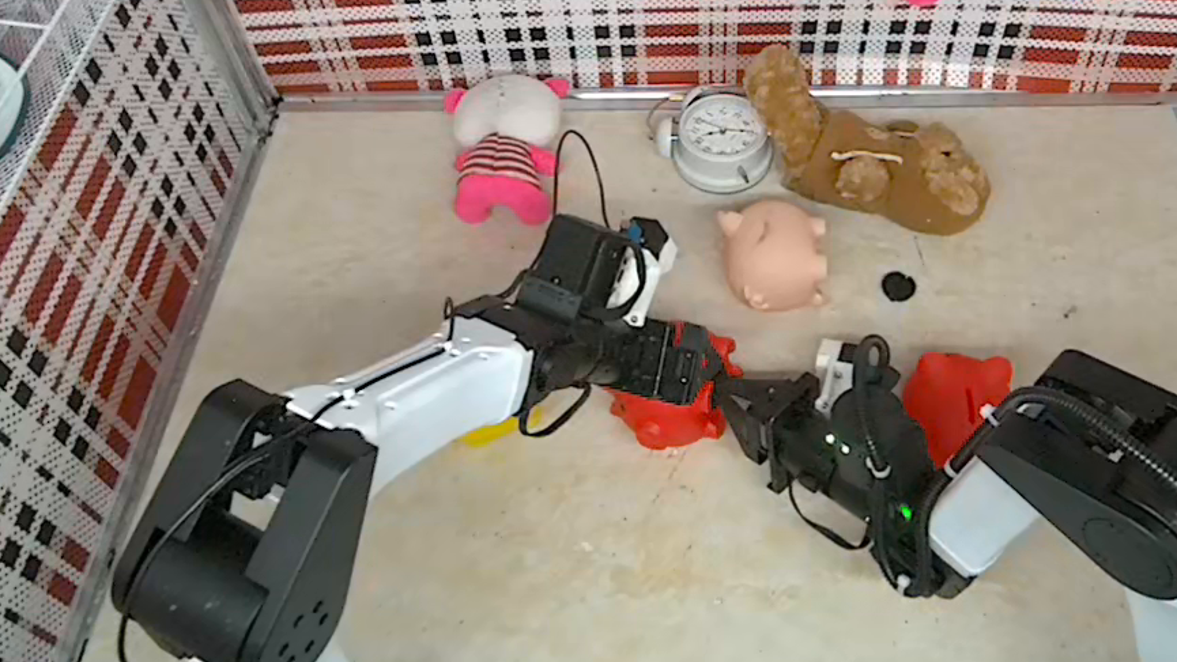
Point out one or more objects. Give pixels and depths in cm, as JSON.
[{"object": "pink white plush pig", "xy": [504, 163], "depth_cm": 107.8}, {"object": "brown teddy bear", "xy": [908, 174], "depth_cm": 104.1}, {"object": "white alarm clock", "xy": [715, 140], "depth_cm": 114.2}]
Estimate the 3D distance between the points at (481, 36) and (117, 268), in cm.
47.6
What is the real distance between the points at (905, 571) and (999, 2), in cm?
72.0
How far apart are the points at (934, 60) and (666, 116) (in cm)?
36.6
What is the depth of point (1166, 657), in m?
0.592
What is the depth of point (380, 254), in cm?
109.5
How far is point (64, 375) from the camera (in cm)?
89.8
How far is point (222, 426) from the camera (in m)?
0.488
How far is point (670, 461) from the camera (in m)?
0.935
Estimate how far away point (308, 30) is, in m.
1.205
